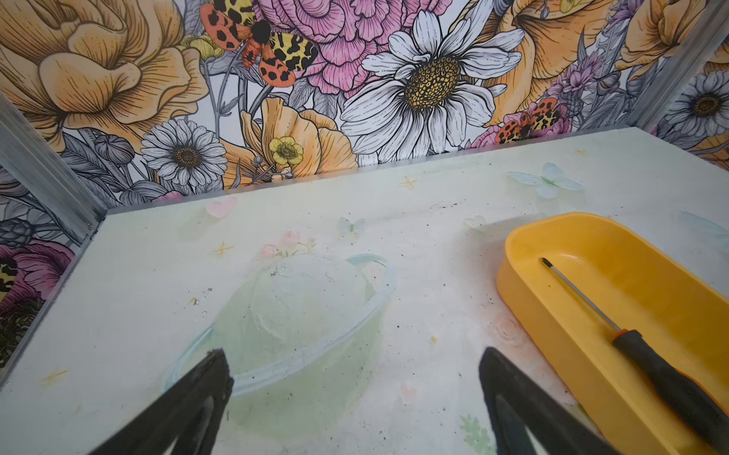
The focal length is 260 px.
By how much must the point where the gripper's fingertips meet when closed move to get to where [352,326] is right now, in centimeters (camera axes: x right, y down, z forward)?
(-0.3, 6.3, 19.9)

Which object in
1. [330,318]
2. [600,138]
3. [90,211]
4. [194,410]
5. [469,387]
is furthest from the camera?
[600,138]

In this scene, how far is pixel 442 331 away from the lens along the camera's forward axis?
286 mm

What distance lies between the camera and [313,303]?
31.4 cm

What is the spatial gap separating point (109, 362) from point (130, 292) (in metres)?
0.09

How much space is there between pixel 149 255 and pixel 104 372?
0.493ft

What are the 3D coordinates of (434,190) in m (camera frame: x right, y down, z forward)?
(0.139, -0.049, 0.455)

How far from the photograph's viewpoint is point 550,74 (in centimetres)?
50.1

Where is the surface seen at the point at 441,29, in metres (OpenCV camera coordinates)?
(0.134, -0.282, 0.406)

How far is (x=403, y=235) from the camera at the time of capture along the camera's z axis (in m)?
0.39

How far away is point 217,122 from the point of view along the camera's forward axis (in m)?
0.42

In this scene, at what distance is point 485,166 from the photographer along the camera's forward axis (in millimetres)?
498

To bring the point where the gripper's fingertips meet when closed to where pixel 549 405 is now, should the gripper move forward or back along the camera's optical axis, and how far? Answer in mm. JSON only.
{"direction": "back", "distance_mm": 28}

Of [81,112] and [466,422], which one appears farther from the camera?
[81,112]

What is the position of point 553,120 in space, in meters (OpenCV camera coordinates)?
(0.448, -0.212, 0.580)

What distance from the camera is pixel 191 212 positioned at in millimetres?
429

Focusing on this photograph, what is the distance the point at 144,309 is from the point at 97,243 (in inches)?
6.59

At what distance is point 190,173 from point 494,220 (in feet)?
1.73

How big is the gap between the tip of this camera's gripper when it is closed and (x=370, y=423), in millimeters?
185

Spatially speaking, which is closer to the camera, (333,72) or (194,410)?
(194,410)

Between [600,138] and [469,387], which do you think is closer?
[469,387]

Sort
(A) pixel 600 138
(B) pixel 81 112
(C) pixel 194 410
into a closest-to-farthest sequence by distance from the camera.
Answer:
(C) pixel 194 410
(B) pixel 81 112
(A) pixel 600 138

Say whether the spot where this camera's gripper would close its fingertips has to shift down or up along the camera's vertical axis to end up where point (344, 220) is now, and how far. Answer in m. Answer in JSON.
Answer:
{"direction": "up", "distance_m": 0.050}

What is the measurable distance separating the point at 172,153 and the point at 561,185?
0.68 meters

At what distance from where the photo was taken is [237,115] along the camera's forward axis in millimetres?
420

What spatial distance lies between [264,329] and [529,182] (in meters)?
0.49

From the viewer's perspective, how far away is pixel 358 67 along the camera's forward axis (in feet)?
1.36
